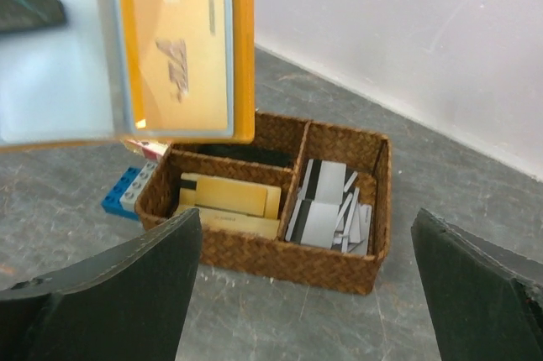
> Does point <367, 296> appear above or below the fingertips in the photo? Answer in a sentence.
In the photo, point <367, 296> is below the fingertips.
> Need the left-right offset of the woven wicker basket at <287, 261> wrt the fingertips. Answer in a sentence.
Measured sideways from the fingers, the position of the woven wicker basket at <287, 261> is 2.3cm to the left.
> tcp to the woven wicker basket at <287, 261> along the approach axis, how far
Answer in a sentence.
To be level with the woven wicker basket at <287, 261>, the gripper must still advance 8.2cm.
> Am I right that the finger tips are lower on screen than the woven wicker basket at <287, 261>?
No.
